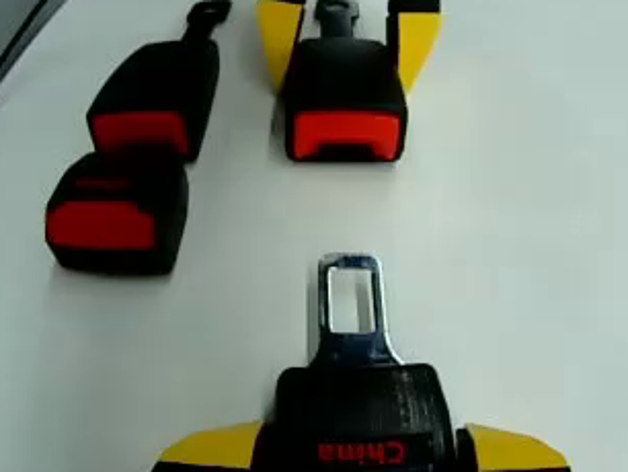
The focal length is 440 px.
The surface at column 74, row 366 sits 140 mm from the camera.
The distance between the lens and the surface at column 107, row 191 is 144 mm.
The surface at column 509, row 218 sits 180 mm from the camera.
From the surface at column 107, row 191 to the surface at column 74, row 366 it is 66 mm.
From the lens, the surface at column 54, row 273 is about 161 mm away.
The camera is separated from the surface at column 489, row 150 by 202 mm.
